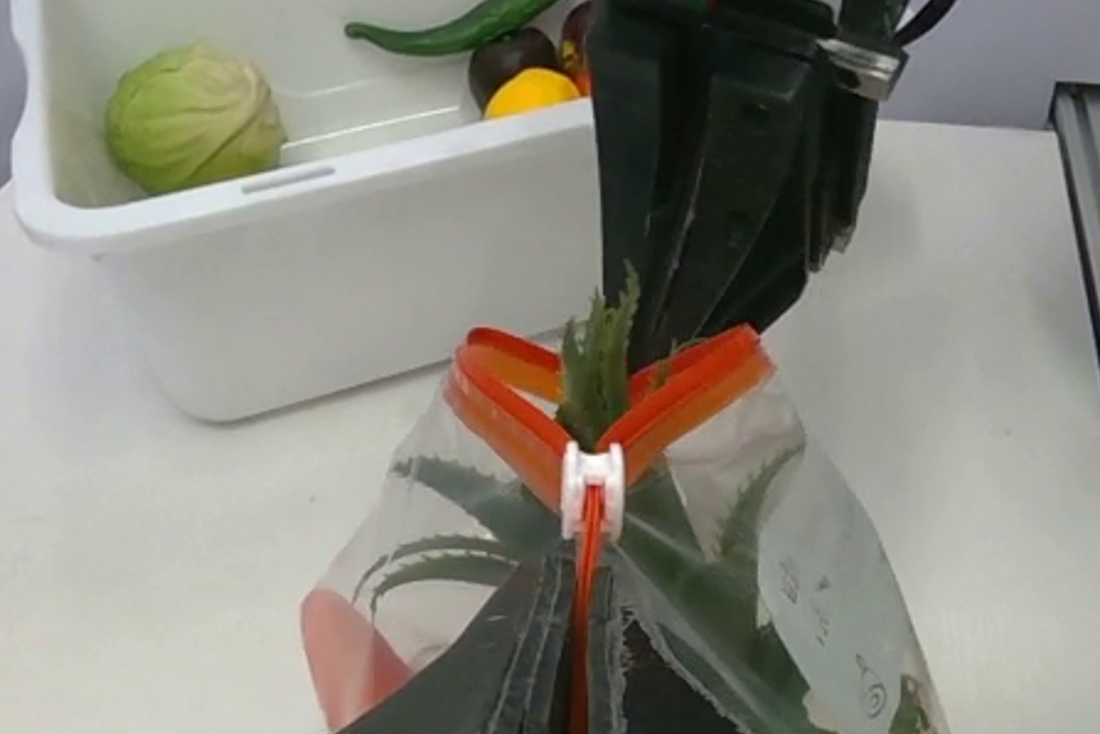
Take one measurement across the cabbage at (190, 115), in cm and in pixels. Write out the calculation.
Actual size ≈ 9.6 cm
Edge pixels: (107, 133), (274, 99)
Apparent size = √((274 − 107)² + (133 − 99)²) = 170 px
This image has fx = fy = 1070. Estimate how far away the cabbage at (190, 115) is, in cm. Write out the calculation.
Distance from the camera = focal length × actual size / apparent size = 1070 × 9.6 / 170 = 60.4 cm
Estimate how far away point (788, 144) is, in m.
0.261
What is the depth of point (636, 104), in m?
0.274
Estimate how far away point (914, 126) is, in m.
0.734
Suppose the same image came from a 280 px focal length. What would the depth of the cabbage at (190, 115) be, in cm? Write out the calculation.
Distance from the camera = focal length × actual size / apparent size = 280 × 9.6 / 170 = 15.8 cm
